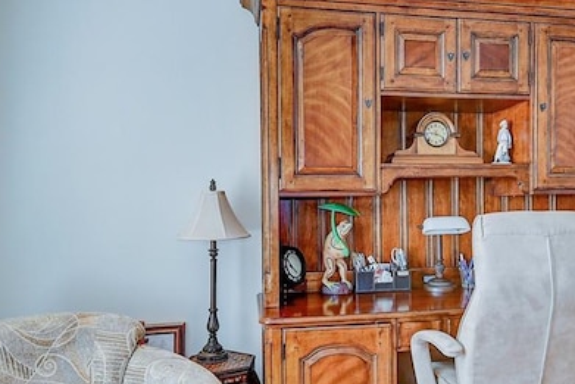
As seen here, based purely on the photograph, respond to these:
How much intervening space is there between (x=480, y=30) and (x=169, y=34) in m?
1.54

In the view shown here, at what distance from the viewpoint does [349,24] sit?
2496mm

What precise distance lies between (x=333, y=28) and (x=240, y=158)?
833mm

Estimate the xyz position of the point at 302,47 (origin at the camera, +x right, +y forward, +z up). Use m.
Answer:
(0.07, 2.48, 0.64)

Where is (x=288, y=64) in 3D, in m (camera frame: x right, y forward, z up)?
(0.01, 2.47, 0.56)

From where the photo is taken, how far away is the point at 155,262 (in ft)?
9.45

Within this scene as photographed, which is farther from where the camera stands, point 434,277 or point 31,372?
point 434,277

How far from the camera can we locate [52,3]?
284 cm

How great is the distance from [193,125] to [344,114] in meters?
0.84

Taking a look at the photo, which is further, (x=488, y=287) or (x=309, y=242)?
(x=309, y=242)

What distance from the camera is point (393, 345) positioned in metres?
2.31

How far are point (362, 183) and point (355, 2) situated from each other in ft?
2.67

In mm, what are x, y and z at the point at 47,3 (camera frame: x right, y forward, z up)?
(-1139, 2841, 903)

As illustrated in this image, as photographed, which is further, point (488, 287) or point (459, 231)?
point (459, 231)

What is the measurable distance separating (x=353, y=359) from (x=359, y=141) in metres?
0.96

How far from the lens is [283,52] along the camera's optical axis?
2.46 metres

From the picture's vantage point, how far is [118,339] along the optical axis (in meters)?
2.28

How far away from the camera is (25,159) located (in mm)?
2823

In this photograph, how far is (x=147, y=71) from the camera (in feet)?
9.48

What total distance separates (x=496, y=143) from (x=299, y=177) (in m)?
1.16

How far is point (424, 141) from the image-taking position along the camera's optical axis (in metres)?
2.69
